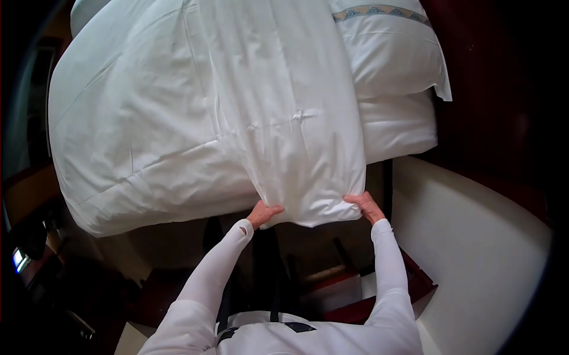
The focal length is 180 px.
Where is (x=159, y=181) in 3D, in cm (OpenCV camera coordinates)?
(-35.6, 1.2, 45.7)

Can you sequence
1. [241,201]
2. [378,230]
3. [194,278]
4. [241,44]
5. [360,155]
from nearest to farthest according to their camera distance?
1. [194,278]
2. [241,44]
3. [378,230]
4. [360,155]
5. [241,201]

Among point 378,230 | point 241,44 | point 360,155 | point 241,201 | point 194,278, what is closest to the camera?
point 194,278

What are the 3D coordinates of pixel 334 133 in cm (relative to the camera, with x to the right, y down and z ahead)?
(14.5, -11.9, 46.2)

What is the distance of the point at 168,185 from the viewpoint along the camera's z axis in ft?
1.545

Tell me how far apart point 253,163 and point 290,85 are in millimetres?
225

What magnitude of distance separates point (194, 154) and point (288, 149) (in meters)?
0.246

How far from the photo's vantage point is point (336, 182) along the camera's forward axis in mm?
514

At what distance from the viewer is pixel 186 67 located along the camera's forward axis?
1.210 ft

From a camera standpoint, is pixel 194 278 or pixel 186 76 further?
pixel 186 76

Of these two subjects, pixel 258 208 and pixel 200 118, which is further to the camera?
pixel 258 208

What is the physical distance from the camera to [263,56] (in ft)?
1.275

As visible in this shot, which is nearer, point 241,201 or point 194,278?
point 194,278

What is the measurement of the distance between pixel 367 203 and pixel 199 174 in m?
0.491

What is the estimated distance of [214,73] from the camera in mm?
401

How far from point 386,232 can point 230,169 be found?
46.2 cm

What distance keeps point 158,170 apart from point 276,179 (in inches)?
13.62

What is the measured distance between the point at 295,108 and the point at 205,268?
1.368 feet

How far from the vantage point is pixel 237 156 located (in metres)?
0.469

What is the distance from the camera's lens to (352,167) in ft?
1.627

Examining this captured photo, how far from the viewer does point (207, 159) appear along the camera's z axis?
0.463m

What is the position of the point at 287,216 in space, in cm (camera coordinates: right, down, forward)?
(2.5, 12.9, 59.5)

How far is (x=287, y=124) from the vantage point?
442 millimetres
